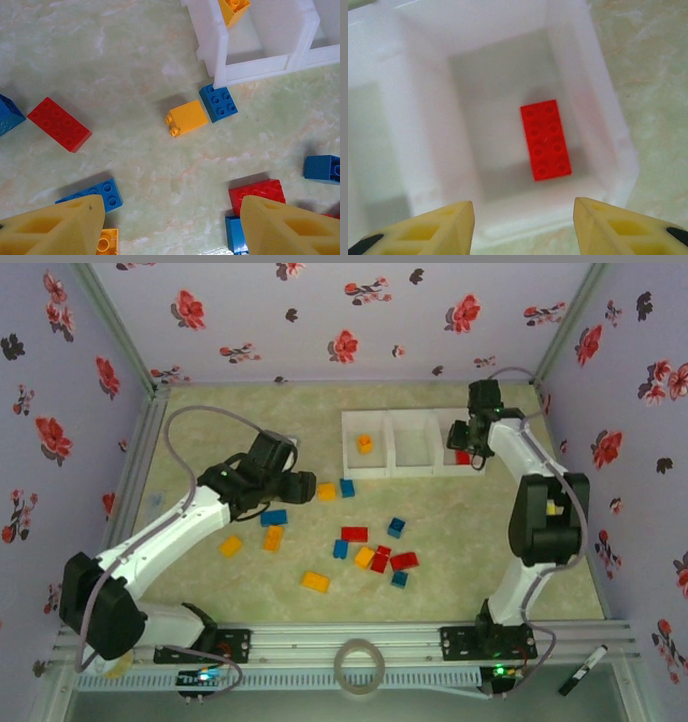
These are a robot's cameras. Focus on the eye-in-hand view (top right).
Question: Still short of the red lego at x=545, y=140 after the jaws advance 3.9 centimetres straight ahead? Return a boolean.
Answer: true

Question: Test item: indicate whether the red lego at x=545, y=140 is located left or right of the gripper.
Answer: right

